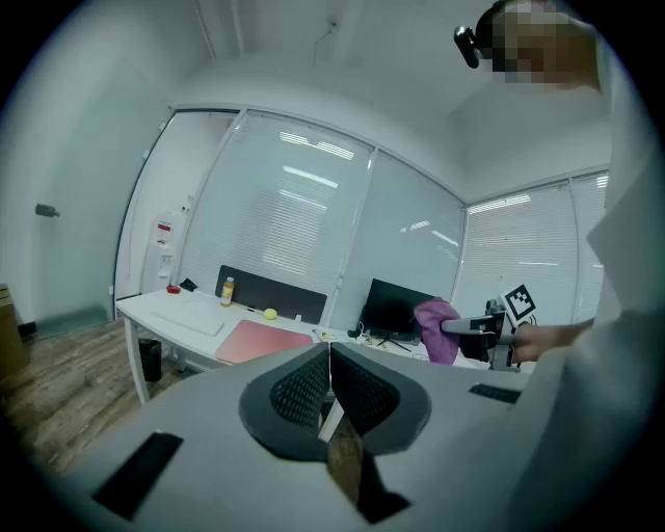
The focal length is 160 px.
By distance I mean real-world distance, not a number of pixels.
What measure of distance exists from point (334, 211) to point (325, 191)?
169mm

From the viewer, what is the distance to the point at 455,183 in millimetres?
1368

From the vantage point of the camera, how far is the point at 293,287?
1072mm

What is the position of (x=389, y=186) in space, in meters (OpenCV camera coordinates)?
(0.521, -0.706, 1.233)

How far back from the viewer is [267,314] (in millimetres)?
962

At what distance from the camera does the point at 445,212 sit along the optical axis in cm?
136.4

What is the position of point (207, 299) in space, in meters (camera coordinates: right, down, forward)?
(-0.825, 0.221, 0.894)

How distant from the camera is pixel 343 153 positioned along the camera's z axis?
1.150m

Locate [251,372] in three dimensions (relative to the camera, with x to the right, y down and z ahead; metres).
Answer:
(-0.037, 0.051, 0.063)

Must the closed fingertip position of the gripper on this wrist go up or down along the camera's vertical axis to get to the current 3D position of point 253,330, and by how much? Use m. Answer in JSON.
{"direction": "down", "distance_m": 0.290}

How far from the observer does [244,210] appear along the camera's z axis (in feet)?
3.354

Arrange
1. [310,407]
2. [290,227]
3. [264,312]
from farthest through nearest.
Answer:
[290,227] > [264,312] > [310,407]

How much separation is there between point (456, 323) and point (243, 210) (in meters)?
1.276

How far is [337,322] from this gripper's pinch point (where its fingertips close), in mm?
1129

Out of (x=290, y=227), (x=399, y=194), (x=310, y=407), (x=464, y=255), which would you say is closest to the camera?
(x=310, y=407)

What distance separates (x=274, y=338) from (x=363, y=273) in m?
0.775

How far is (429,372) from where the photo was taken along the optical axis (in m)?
0.060

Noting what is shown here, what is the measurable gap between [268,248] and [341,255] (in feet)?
1.742

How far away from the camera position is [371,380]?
2.62 inches

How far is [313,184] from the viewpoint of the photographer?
111.3cm

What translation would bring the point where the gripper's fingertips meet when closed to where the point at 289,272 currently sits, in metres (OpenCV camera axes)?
(-0.294, -0.014, 0.989)

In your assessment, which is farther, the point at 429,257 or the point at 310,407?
the point at 429,257

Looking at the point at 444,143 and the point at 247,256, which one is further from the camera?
the point at 444,143

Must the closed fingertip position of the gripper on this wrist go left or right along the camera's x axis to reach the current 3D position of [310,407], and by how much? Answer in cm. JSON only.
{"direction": "left", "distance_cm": 2.0}

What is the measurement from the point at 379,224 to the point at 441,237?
714 millimetres

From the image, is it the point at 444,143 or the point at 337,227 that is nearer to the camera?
the point at 337,227

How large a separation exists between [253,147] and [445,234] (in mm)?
1934
